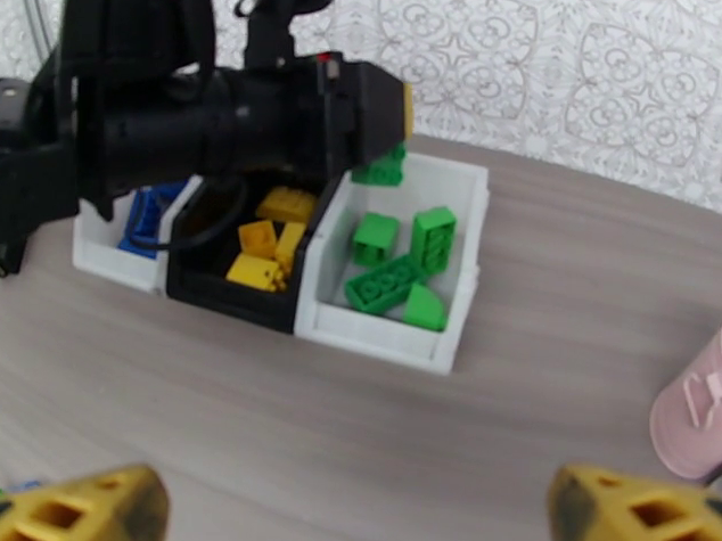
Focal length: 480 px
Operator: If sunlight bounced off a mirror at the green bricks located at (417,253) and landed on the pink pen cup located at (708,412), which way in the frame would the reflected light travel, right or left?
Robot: right
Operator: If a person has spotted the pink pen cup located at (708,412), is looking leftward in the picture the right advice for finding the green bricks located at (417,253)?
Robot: yes
